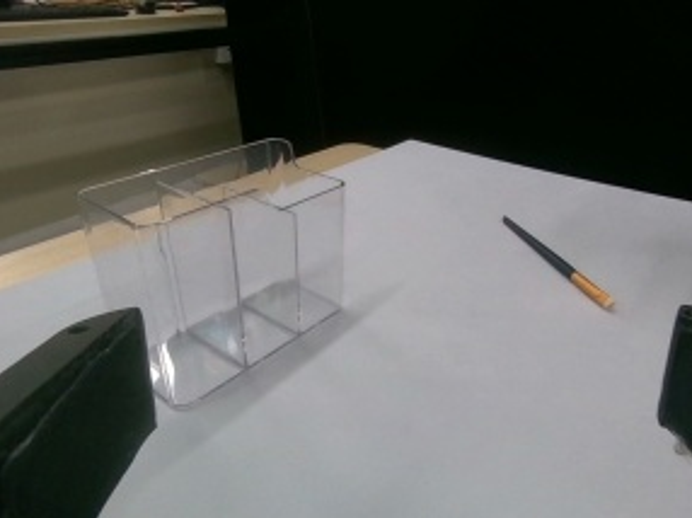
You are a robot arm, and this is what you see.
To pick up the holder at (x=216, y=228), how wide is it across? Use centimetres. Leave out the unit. 13.0
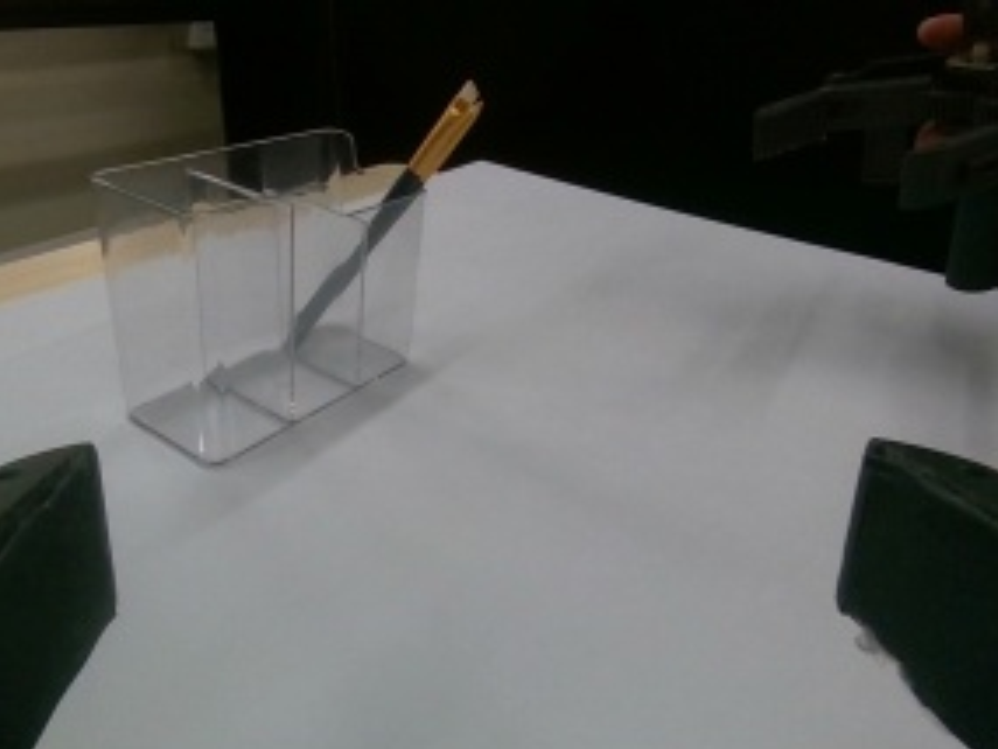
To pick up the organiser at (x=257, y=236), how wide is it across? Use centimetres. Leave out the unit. 13.2
